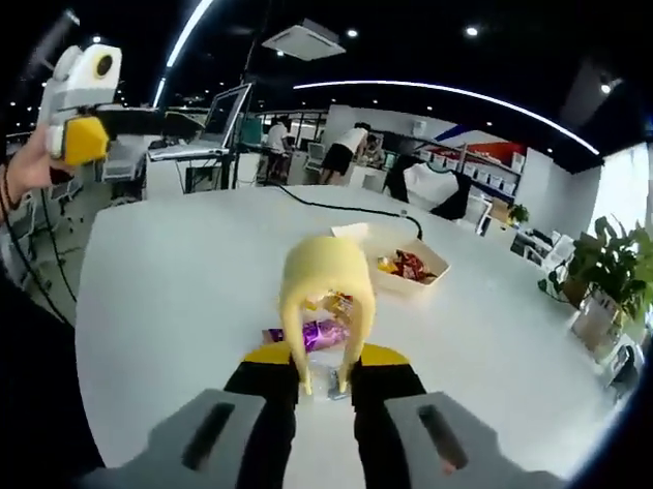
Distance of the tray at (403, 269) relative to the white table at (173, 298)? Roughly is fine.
12 in
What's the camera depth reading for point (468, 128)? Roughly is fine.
146 in
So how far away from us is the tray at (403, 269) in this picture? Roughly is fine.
12 in
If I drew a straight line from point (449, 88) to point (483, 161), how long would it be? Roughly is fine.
74 in
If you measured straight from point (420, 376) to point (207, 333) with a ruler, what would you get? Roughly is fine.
8 in
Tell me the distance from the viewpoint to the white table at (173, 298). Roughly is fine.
7 in
